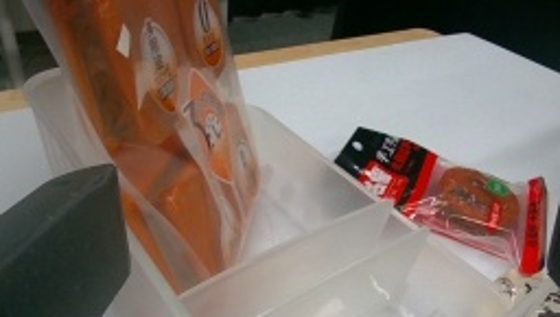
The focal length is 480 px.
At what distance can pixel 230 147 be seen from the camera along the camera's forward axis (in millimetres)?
258

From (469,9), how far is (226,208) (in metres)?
1.332

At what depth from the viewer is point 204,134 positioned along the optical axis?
0.741ft

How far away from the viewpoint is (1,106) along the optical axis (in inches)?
16.85

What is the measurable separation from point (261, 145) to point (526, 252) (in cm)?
18.8

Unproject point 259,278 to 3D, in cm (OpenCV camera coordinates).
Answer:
(-0.9, 5.1, 19.8)

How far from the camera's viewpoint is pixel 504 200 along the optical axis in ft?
1.058

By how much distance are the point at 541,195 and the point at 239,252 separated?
0.243 m

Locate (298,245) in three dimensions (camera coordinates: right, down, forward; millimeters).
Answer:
(8, 39, 207)

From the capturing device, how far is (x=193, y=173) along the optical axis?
19.1 centimetres

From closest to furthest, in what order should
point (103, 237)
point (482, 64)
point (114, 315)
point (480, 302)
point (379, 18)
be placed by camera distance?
point (103, 237)
point (480, 302)
point (114, 315)
point (482, 64)
point (379, 18)

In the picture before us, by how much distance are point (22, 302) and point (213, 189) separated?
0.473 feet

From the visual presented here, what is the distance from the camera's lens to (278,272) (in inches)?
8.09

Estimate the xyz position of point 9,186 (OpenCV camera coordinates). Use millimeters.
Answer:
(-177, 19, 321)

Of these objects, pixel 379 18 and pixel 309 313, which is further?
pixel 379 18

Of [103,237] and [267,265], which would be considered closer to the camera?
[103,237]

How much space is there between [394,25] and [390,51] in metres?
1.024

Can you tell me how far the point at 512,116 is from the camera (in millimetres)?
485

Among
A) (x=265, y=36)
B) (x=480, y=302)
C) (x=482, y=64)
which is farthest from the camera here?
(x=265, y=36)

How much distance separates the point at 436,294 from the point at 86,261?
0.198 m

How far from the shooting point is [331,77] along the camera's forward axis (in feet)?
1.706

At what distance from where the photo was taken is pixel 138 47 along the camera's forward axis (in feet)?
0.572

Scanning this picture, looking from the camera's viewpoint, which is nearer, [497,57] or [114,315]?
[114,315]
